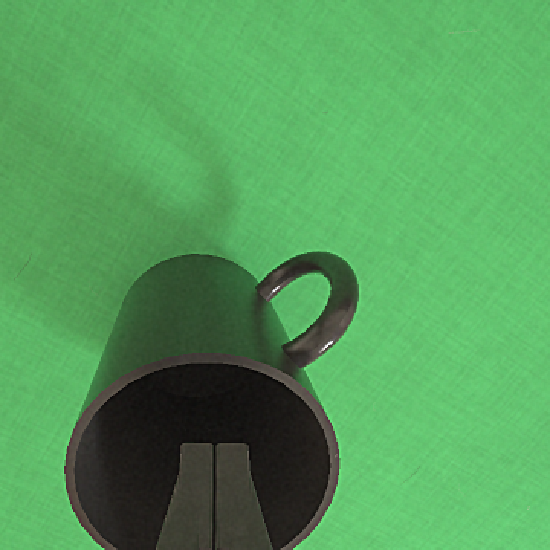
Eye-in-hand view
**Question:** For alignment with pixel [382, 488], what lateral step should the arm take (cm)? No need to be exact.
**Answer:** right: 11

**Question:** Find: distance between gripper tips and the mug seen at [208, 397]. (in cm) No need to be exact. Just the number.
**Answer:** 12

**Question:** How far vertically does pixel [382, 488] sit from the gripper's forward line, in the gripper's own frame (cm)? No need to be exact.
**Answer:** down: 14

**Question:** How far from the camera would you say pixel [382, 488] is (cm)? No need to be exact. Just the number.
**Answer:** 29

